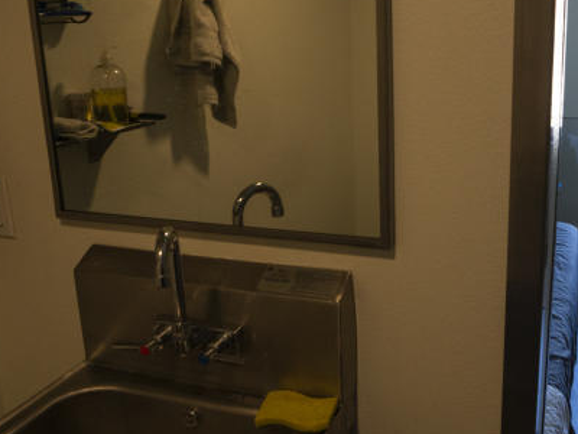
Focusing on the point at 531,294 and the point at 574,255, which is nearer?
the point at 531,294

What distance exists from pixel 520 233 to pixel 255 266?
46 centimetres

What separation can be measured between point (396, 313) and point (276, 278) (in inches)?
8.2

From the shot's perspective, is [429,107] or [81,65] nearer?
[429,107]

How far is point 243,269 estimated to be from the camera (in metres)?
1.23

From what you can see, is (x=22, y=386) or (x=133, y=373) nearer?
(x=133, y=373)

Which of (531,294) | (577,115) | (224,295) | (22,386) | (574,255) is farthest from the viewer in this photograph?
(577,115)

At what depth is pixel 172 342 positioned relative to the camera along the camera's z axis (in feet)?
4.27

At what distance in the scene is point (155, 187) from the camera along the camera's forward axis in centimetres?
135

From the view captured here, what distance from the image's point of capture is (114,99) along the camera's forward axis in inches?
53.9

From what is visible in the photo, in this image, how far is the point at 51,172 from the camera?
1.42 meters

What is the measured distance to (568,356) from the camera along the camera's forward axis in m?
1.95

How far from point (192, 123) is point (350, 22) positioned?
0.38m

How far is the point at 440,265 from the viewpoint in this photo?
42.0 inches

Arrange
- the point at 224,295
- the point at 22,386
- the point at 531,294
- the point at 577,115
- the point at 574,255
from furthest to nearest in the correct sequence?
the point at 577,115, the point at 574,255, the point at 22,386, the point at 224,295, the point at 531,294

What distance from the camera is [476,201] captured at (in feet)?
3.31

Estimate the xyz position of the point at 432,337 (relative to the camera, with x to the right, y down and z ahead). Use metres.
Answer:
(0.23, 0.19, 1.11)

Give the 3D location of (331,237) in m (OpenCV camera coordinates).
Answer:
(0.07, 0.03, 1.15)

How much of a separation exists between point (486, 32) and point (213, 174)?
0.55m

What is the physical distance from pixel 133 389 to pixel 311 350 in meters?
0.36

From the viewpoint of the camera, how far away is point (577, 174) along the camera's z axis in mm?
3842

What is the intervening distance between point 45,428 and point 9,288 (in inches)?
14.0

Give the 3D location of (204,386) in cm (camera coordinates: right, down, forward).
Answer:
(-14, 30, 130)
